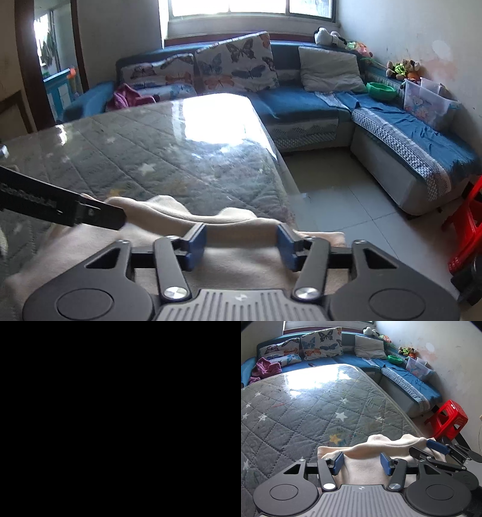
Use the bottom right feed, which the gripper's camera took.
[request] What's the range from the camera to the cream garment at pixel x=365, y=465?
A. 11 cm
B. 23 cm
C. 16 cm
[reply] C.
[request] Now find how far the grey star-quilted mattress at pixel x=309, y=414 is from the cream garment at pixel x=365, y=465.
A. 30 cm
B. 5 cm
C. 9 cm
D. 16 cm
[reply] D.
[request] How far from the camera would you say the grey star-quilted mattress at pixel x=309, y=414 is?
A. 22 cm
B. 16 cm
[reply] A.
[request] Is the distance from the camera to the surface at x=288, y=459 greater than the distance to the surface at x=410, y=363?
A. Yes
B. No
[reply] B.
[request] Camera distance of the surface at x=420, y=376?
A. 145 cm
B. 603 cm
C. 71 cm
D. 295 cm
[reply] A.
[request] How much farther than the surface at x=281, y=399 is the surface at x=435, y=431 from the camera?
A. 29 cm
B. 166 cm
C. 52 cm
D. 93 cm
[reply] D.
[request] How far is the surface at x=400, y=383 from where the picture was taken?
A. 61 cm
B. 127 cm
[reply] B.
